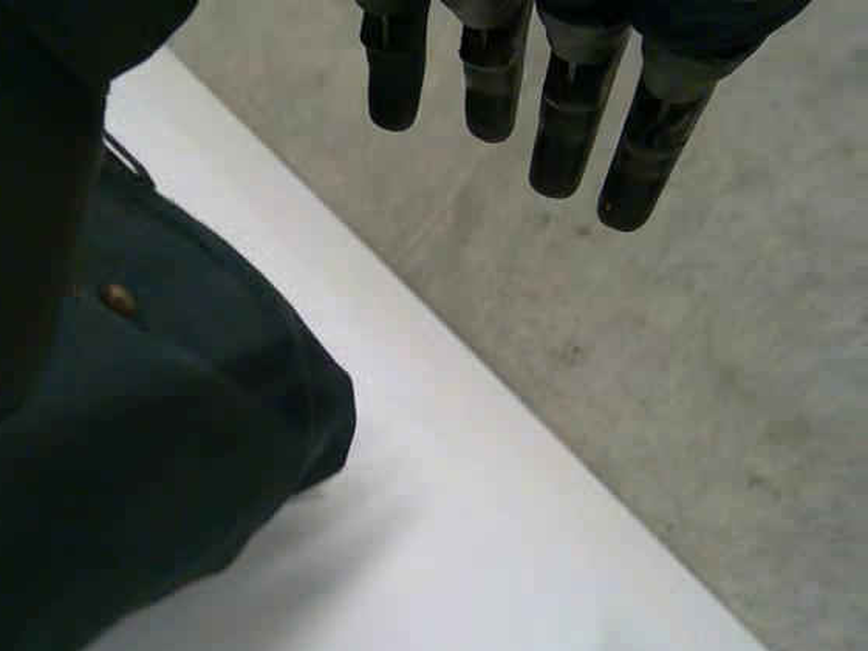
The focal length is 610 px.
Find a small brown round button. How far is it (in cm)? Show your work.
Position in the image: (113, 294)
Edges: (102, 286), (136, 312)
Apparent size = √((136 − 102)² + (312 − 286)²) = 43 px
Physical size ≈ 1.5 cm
Distance from the camera = focal length × physical size / apparent size = 610 × 1.5 / 43 = 21.3 cm
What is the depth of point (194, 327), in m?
0.22
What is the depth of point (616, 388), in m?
0.60
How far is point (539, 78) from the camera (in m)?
0.59
